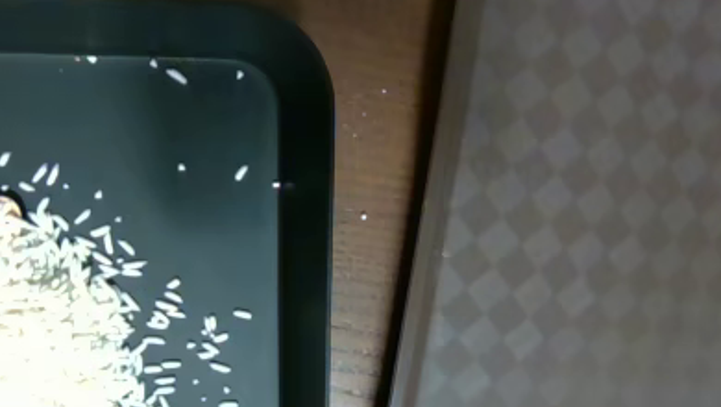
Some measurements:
Which is at less depth: the spot at (537,291) or the spot at (304,313)? the spot at (304,313)
Depth to the black tray at (289,272), please. Use centimeters. around 19.4 centimeters
What's the depth to the spot at (69,69) (centimeters)? around 17.4 centimeters
